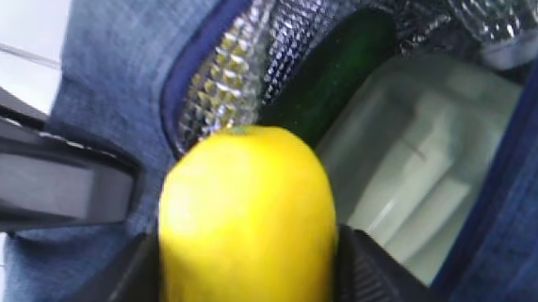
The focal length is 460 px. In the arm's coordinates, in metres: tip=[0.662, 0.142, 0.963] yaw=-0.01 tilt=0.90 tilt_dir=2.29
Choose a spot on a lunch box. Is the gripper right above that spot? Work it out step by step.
Lunch box: at (409, 182)
Where the gripper would land: (246, 260)
Offset right in the picture ≈ 0.020 m
Offset up in the picture ≈ 0.027 m
Picture right, in the arm's axes = (cos(yaw), sin(yaw)) = (cos(-0.01), sin(-0.01)) = (1.000, -0.010)
Picture up, in the arm's axes = (-sin(yaw), cos(yaw)) = (0.010, 1.000)
Move = offset right × picture right + offset up × picture up = 0.020 × (1.000, -0.010) + 0.027 × (0.010, 1.000) = (0.020, 0.027) m
Target = tip + move = (0.662, 0.142) + (0.020, 0.027) = (0.682, 0.169) m
Distance to move = √(0.020² + 0.027²) = 0.034 m
Lined up (within 0.02 m)? 0.034 ≥ 0.02, so no
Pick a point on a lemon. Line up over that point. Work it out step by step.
Lemon: at (247, 260)
Where the gripper would land: (246, 260)
Offset right in the picture ≈ 0.013 m
Offset up in the picture ≈ 0.001 m
Picture right, in the arm's axes = (cos(yaw), sin(yaw)) = (cos(-0.01), sin(-0.01)) = (1.000, -0.010)
Picture up, in the arm's axes = (-sin(yaw), cos(yaw)) = (0.010, 1.000)
Move = offset right × picture right + offset up × picture up = 0.013 × (1.000, -0.010) + 0.001 × (0.010, 1.000) = (0.013, 0.001) m
Target = tip + move = (0.662, 0.142) + (0.013, 0.001) = (0.675, 0.143) m
Distance to move = √(0.013² + 0.001²) = 0.013 m
Lined up before the move (within 0.02 m)? 0.013 < 0.02, so yes
